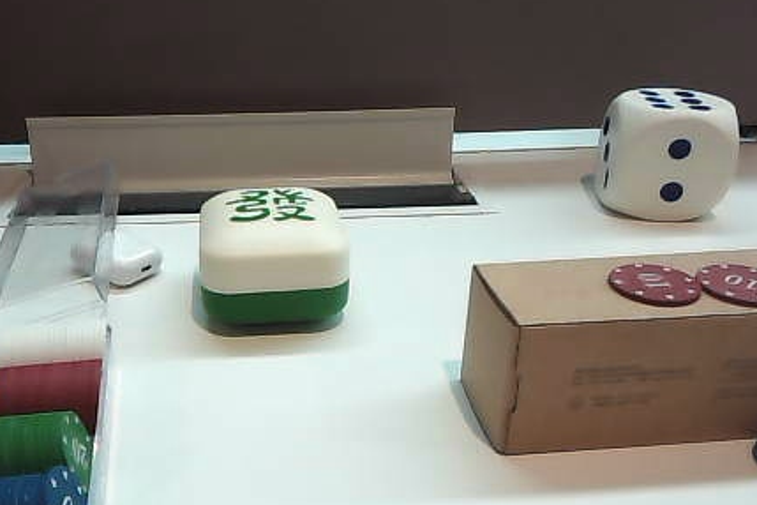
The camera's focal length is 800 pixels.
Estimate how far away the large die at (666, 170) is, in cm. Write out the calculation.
True size ≈ 10.0 cm
Opposite edges: (661, 219), (675, 89)
Size in the image = √((675 - 661)² + (219 - 89)²) = 131 px
Depth = focal length × true size / size in the image = 800 × 10.0 / 131 = 61.1 cm
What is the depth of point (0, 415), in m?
0.336
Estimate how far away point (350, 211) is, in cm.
64.1
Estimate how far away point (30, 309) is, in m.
0.491
